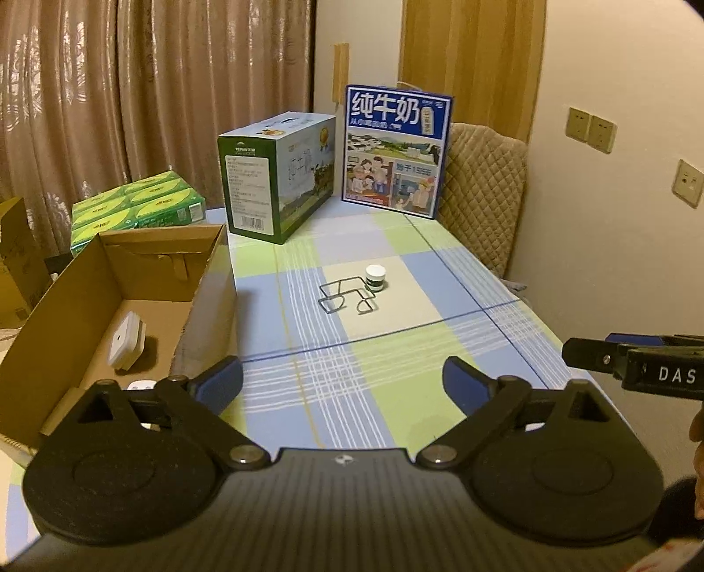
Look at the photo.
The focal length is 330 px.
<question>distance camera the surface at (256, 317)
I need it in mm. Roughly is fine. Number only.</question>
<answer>455</answer>
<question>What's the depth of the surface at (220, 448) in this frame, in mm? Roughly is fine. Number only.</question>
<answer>60</answer>
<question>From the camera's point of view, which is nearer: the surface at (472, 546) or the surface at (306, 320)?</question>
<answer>surface at (472, 546)</answer>
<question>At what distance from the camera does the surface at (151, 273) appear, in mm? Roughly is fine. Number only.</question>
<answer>429</answer>
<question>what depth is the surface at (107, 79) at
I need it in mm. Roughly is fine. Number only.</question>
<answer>938</answer>
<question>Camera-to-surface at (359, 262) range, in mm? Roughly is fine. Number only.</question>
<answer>576</answer>
